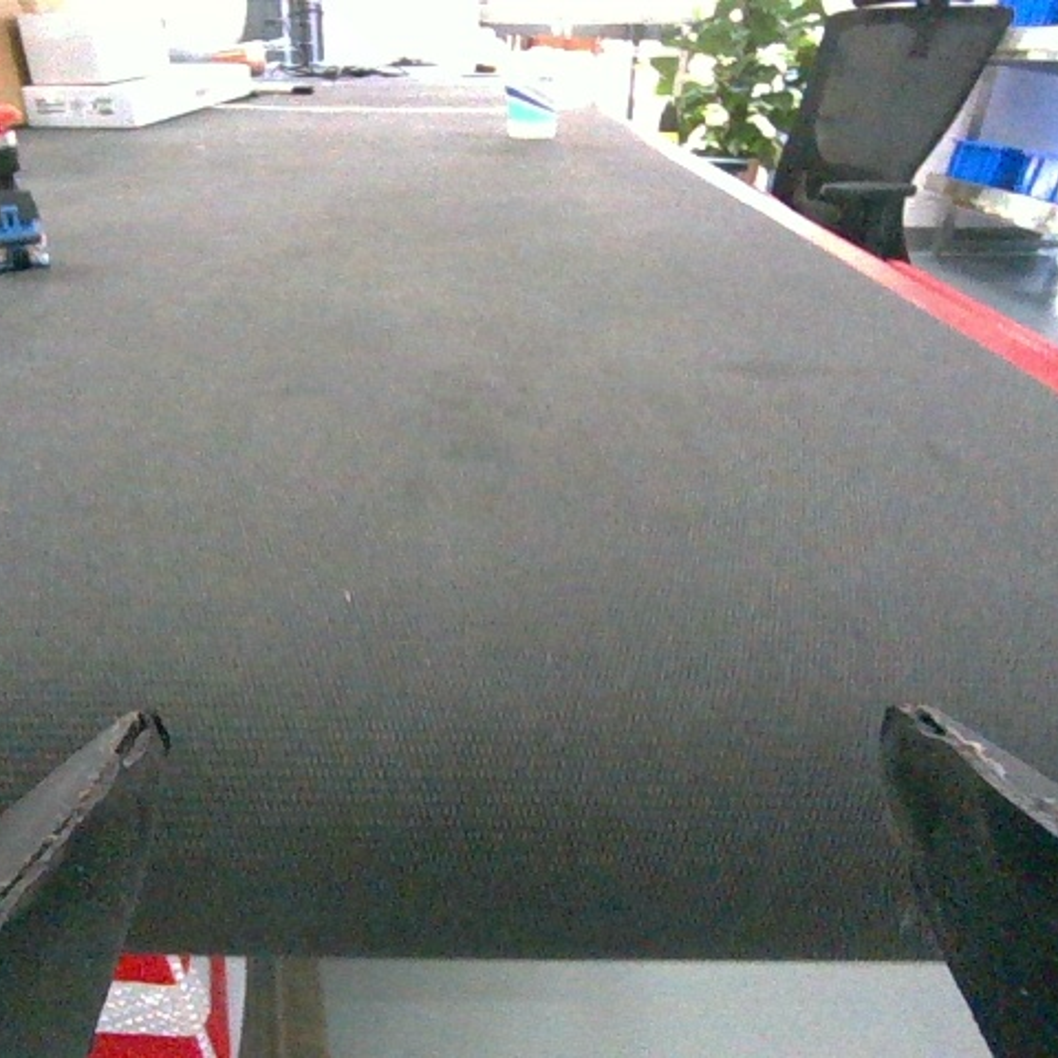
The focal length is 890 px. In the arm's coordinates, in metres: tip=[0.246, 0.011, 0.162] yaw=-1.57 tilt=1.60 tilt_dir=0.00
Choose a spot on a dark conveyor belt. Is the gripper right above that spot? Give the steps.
Dark conveyor belt: pixel (519, 516)
Spot straight below the gripper: (497, 1024)
Offset right in the image ≈ 0.012 m
Offset up in the image ≈ 0.148 m
Image right, in the arm's axes = (cos(yaw), sin(yaw)) = (cos(-1.57), sin(-1.57)) = (0.001, -1.000)
Image up, in the arm's axes = (-sin(yaw), cos(yaw)) = (1.000, 0.001)
Move = offset right · image right + offset up · image up = 0.012 · (0.001, -1.000) + 0.148 · (1.000, 0.001) = (0.148, -0.012) m
New position = tip + move = (0.246, 0.011) + (0.148, -0.012) = (0.394, -0.001) m
Distance to move = √(0.148² + (-0.012)²) = 0.148 m
Lined up (within 0.02 m)? 0.148 ≥ 0.02, so no
